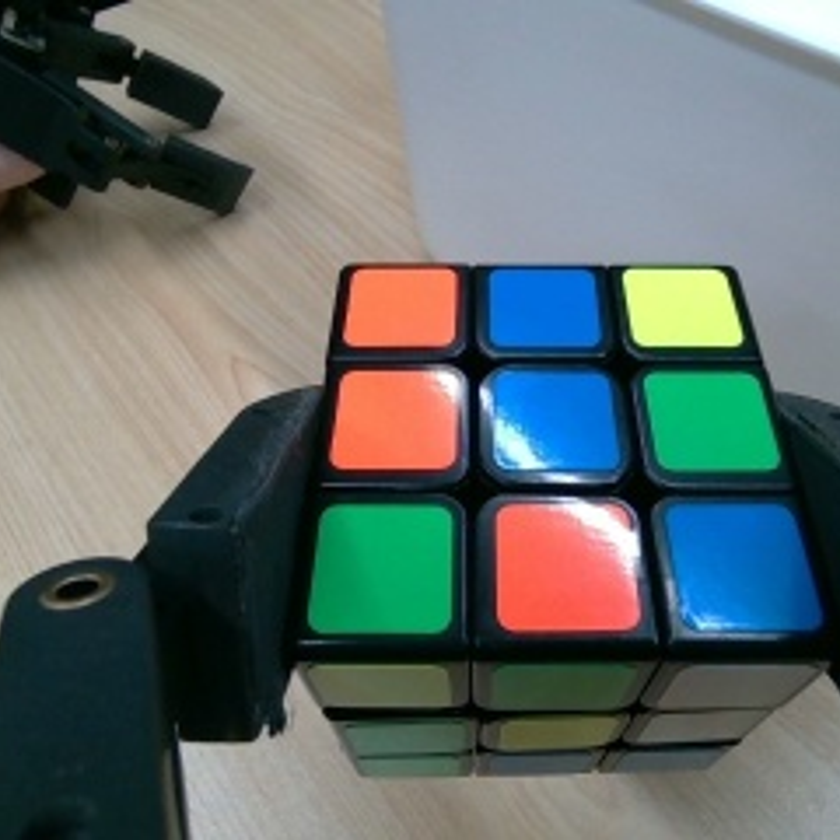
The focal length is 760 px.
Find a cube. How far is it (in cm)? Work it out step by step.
Pixel: (561, 460)
Edges: (306, 519), (799, 519)
Span in pixels = 799 - 306 = 493 px
Physical span ≈ 5.6 cm
Depth = focal length * physical span / span in pixels = 760 * 5.6 / 493 = 8.6 cm
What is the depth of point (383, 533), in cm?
8.6
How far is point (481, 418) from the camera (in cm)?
9.5
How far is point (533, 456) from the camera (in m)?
0.092
